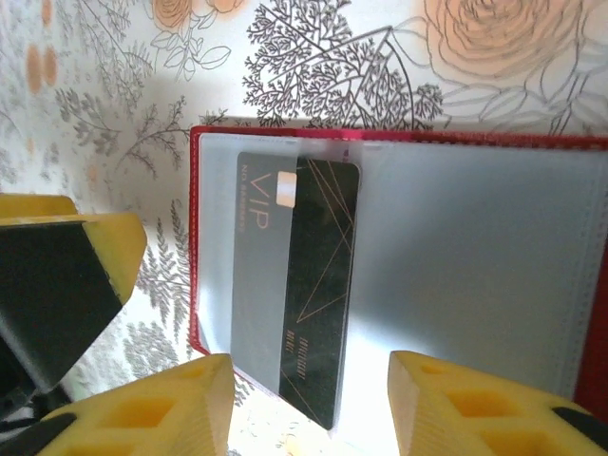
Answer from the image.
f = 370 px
Prompt: how far the red card holder at [399, 138] from the point at [423, 146]
(Unit: cm) Answer in a sentence.
Response: Measured point to point, the red card holder at [399, 138] and the point at [423, 146] are 0.8 cm apart.

Prompt: which is deeper the point at [306, 178] or the point at [423, 146]
Answer in a sentence.
Response: Between the point at [306, 178] and the point at [423, 146], the one lying at greater depth is the point at [306, 178].

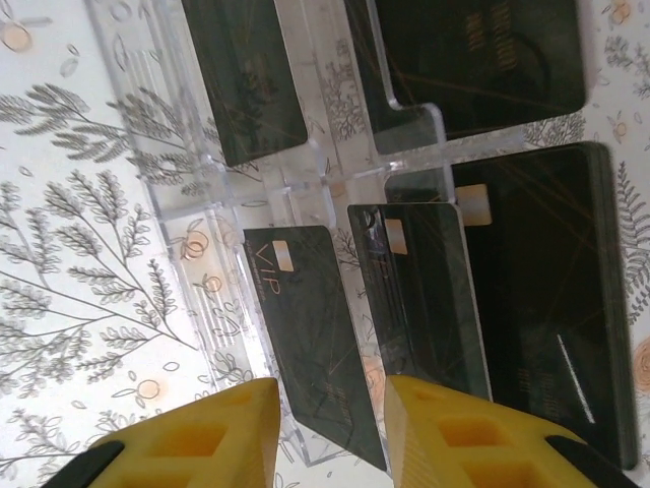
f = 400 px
Prompt: how far the point at [58, 22] from the flat black credit cards at [306, 337]
(Unit: cm) Answer in a sentence.
Response: Measured point to point, the point at [58, 22] and the flat black credit cards at [306, 337] are 15.0 cm apart.

Prompt: which is deeper the point at [334, 465] or the point at [594, 385]
Answer in a sentence.
Response: Between the point at [334, 465] and the point at [594, 385], the one lying at greater depth is the point at [334, 465].

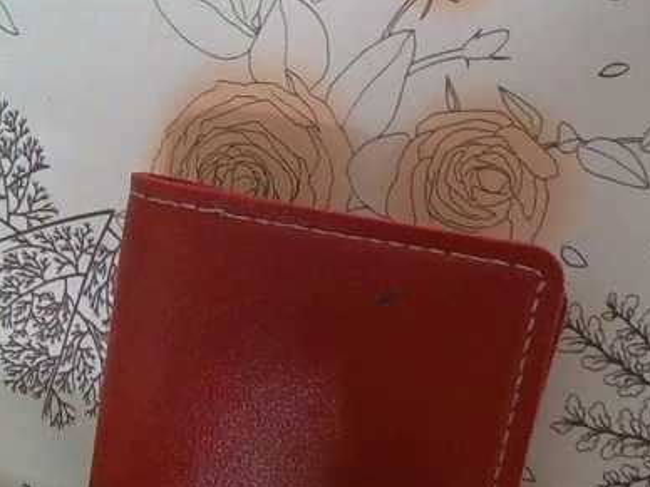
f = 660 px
Prompt: how far the red card holder at [330, 348] from the point at [42, 67]
(Unit: cm) Answer in a sentence.
Response: Measured point to point, the red card holder at [330, 348] and the point at [42, 67] are 8.6 cm apart.

Prompt: which is deeper the point at [252, 37] or the point at [632, 184]
Answer in a sentence.
Response: Between the point at [252, 37] and the point at [632, 184], the one lying at greater depth is the point at [252, 37].

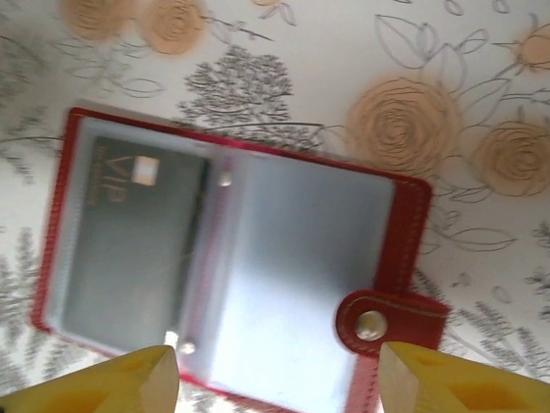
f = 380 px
Prompt: how far the table at [280, 39] from the point at [454, 25]
(Unit: cm) Answer in a sentence.
Response: Measured point to point, the table at [280, 39] and the point at [454, 25] are 6.5 cm apart.

